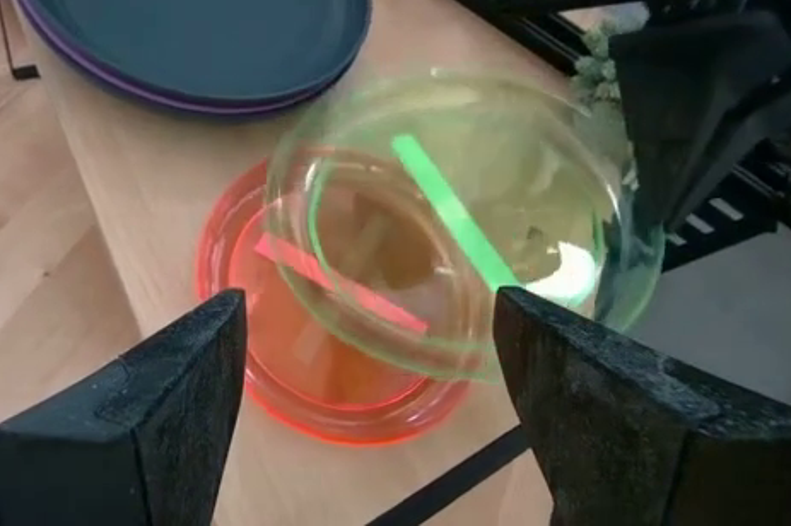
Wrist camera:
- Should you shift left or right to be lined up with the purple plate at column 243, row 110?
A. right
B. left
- B
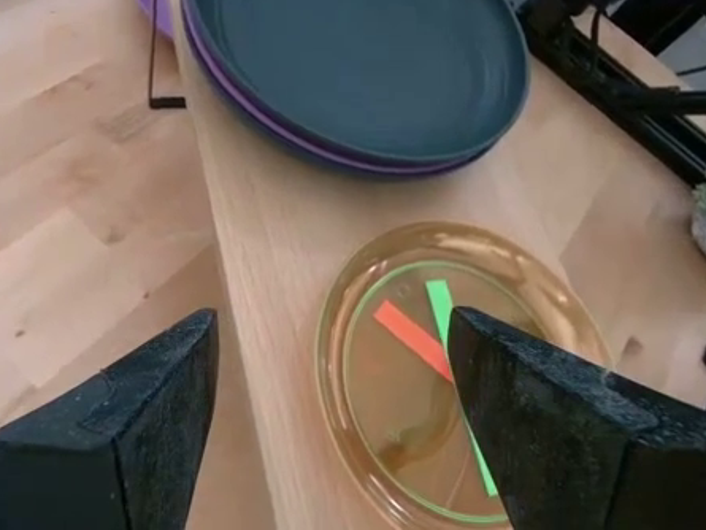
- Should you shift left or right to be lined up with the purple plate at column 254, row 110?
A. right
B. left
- B
